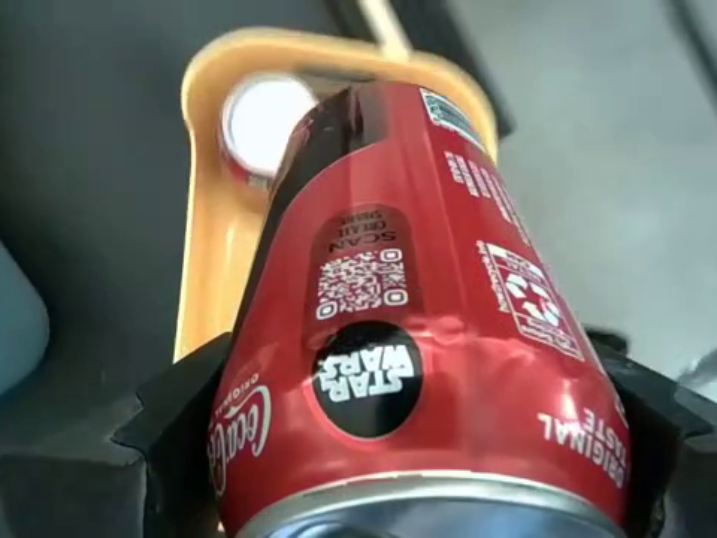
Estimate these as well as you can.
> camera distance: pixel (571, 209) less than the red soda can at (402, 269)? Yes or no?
No.
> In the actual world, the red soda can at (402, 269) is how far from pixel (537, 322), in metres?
0.020 m or so.
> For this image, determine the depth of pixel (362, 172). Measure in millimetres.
Estimated at 93 mm.
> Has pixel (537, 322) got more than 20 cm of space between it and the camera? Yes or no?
No.
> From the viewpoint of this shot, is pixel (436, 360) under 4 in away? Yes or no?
Yes.
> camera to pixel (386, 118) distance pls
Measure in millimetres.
I'd estimate 109 mm.
